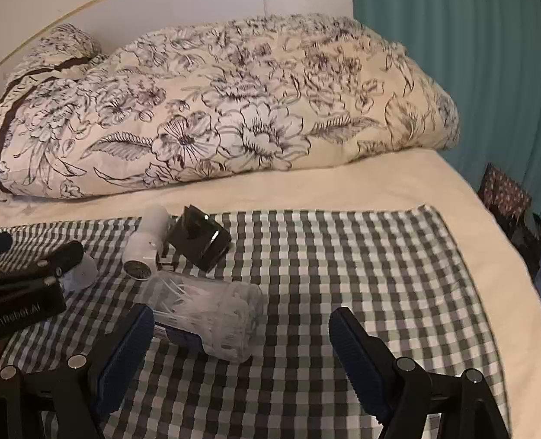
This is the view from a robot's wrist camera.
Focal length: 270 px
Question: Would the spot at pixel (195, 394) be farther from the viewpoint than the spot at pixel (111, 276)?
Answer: No

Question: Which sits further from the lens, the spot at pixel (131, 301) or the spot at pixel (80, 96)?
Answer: The spot at pixel (80, 96)

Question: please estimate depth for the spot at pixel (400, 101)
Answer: About 15.8 inches

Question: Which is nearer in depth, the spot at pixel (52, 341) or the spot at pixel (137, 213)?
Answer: The spot at pixel (52, 341)

